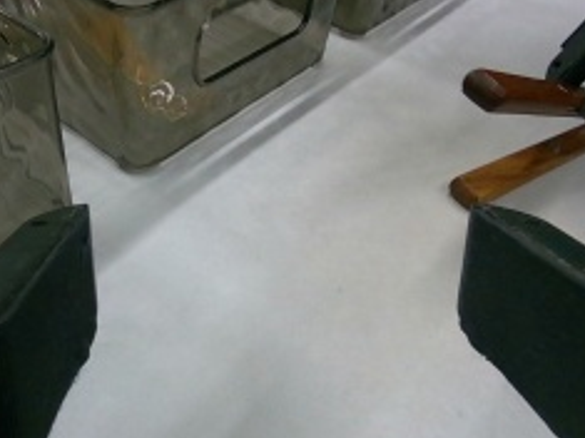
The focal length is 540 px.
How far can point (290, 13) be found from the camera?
1.016ft

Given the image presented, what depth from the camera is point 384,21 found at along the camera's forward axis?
0.36 m

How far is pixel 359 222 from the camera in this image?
233mm

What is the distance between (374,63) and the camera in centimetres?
32.8

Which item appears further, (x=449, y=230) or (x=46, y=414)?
(x=449, y=230)

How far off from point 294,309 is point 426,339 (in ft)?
0.15

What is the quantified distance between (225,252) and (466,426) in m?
0.10

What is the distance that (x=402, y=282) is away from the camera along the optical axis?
0.703ft

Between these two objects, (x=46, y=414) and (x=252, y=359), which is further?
(x=252, y=359)

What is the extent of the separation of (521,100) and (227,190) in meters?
0.12

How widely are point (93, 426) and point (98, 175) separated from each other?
11.0cm

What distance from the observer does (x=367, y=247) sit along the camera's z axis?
0.22m

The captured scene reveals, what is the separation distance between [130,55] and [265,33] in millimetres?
153

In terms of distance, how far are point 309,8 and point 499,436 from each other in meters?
0.21

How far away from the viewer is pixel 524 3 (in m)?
0.42

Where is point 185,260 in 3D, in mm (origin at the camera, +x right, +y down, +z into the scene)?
(-41, 16, 204)

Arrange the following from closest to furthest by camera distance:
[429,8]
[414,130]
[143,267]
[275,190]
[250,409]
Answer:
[250,409], [143,267], [275,190], [414,130], [429,8]

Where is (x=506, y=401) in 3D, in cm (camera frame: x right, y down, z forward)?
(6.9, 6.0, 18.7)

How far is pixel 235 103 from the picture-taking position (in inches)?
10.27

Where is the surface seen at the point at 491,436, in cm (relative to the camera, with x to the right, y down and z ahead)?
(6.1, 6.8, 17.7)

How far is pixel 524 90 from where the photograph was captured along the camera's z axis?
202 mm

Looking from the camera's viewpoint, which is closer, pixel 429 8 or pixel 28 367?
pixel 28 367

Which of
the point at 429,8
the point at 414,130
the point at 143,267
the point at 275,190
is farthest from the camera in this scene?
the point at 429,8
